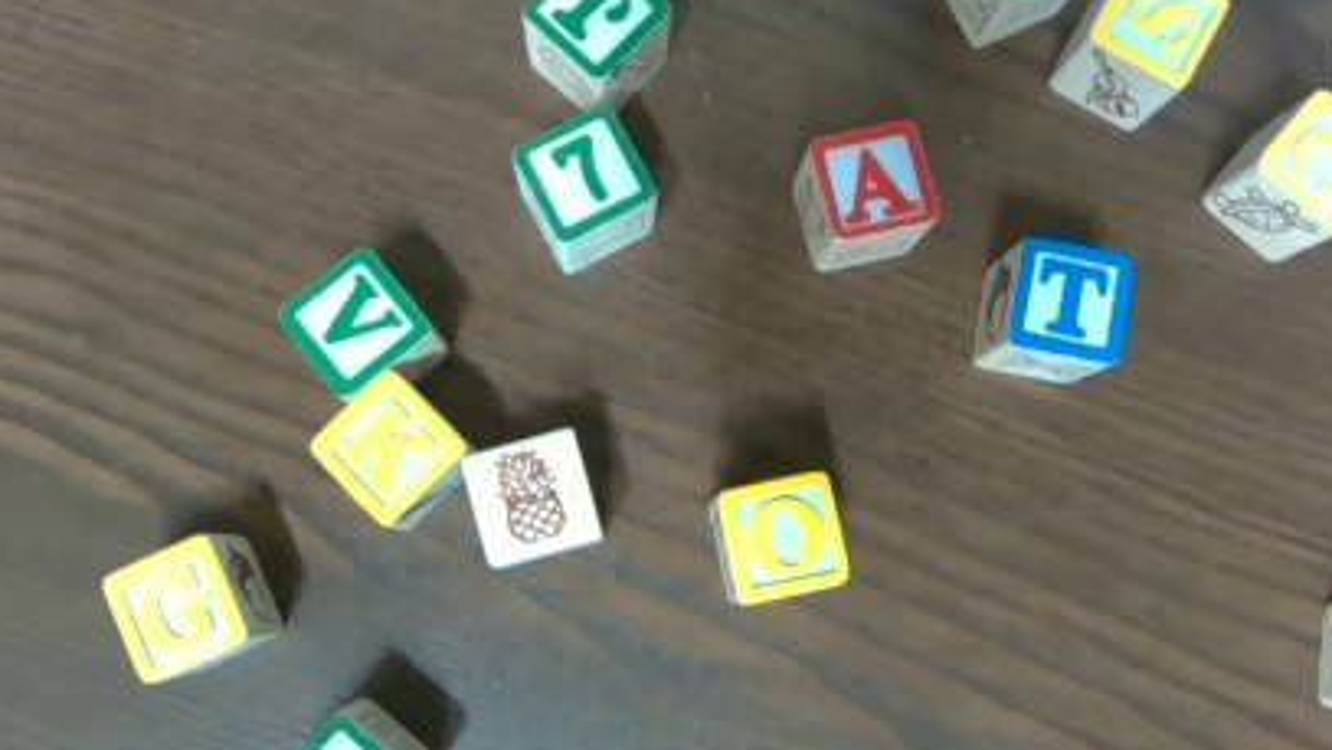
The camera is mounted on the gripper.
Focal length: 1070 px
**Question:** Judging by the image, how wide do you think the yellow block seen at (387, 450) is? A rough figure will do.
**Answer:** Roughly 3 cm.

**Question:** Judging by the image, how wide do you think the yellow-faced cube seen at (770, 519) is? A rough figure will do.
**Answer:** Roughly 3 cm.

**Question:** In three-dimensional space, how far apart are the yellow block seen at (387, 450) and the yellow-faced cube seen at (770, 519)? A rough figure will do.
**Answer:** Roughly 10 cm.

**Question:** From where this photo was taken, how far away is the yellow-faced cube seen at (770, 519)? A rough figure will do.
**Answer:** Roughly 27 cm.

